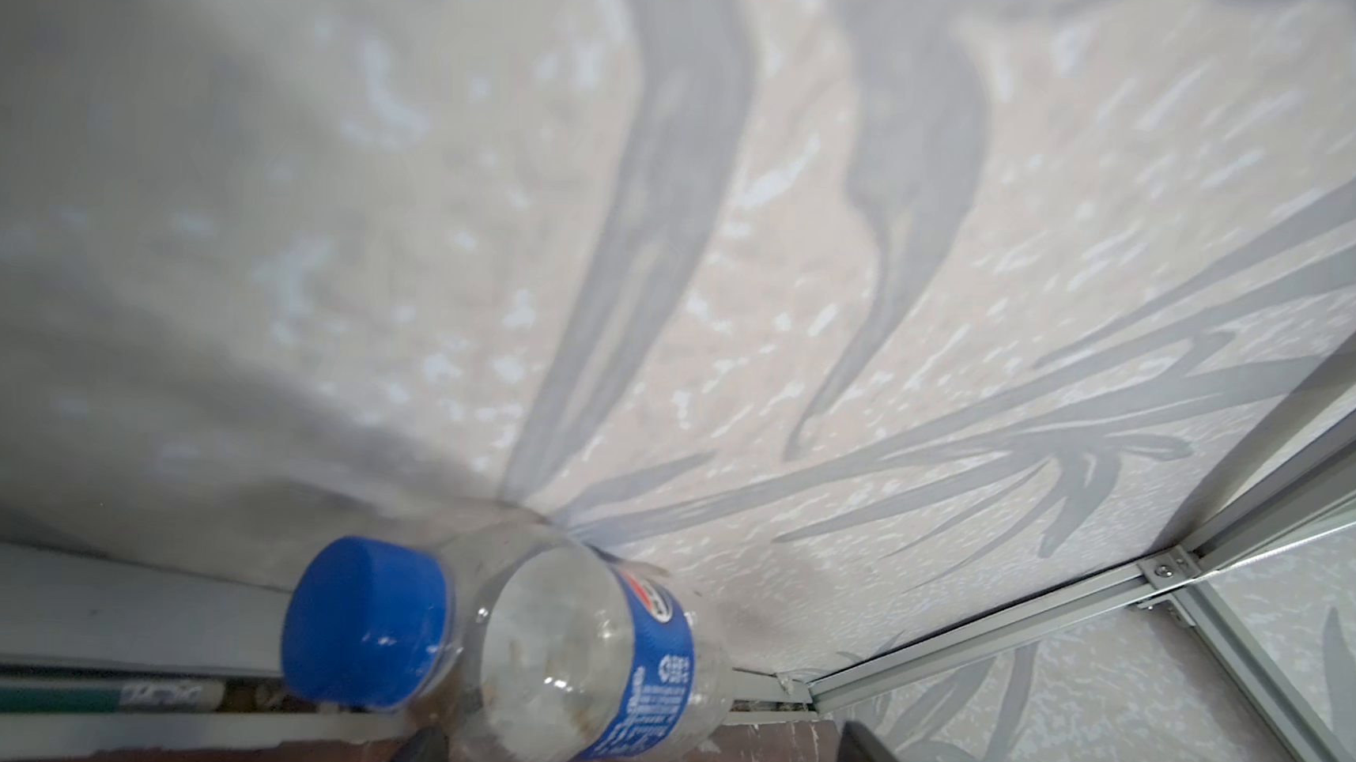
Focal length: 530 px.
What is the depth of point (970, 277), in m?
0.132
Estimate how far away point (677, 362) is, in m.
0.125
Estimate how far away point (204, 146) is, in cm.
6.6
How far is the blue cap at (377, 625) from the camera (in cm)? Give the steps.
Actual size ~ 3.1 cm
Edges: (287, 611), (451, 638)
Size in pixels = sqrt((451 - 287)**2 + (638 - 611)**2) = 166 px
Distance = focal length * actual size / size in pixels = 530 * 3.1 / 166 = 9.9 cm
